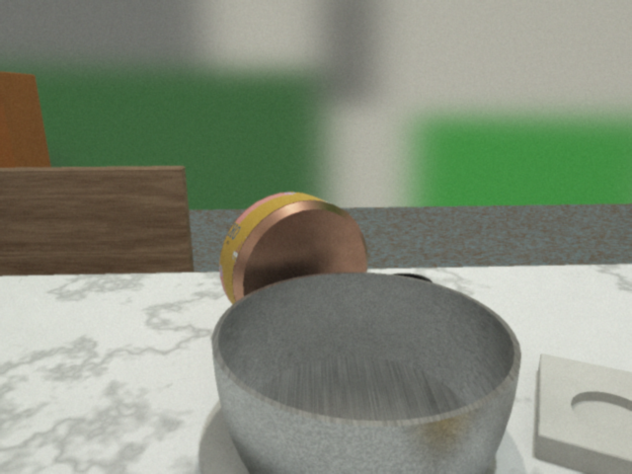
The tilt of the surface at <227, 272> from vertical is 6 deg.
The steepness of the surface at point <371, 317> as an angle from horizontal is 82 deg.
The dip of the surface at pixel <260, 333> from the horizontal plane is 83 deg.
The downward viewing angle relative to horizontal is 17 deg.
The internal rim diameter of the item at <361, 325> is 11.6 cm.
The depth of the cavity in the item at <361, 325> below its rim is 4.6 cm.
